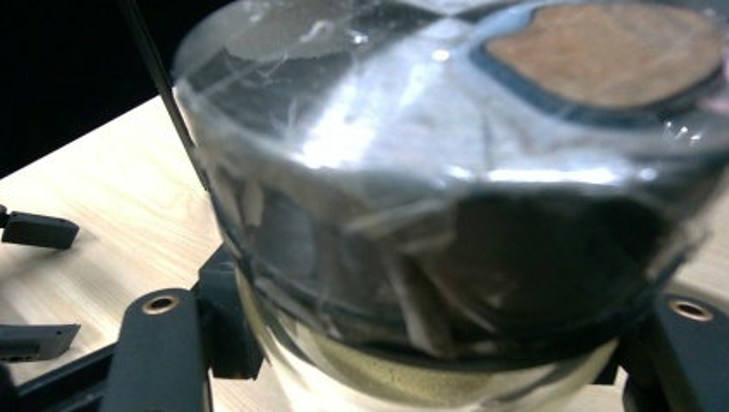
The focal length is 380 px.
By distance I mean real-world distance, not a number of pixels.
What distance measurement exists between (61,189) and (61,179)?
1.6 centimetres

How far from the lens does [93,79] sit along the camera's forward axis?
0.777 metres

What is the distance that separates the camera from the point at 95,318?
0.823 ft

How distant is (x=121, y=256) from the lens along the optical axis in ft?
0.939

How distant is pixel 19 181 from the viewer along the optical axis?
0.351 metres

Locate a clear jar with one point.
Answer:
(447,213)

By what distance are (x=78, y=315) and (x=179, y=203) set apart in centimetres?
11.0

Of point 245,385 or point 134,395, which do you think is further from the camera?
point 245,385

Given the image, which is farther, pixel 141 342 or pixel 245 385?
pixel 245 385

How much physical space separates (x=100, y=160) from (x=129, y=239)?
0.411ft

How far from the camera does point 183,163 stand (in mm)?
360

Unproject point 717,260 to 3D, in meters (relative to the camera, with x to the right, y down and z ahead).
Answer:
(0.255, 0.039, 0.267)

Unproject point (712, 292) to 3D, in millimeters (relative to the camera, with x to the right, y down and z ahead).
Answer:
(234, 59, 250)

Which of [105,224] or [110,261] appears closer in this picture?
[110,261]

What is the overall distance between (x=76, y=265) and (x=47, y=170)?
142 millimetres

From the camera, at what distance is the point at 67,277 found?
0.275 meters

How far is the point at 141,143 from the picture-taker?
38.5cm

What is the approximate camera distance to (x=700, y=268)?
10.36 inches
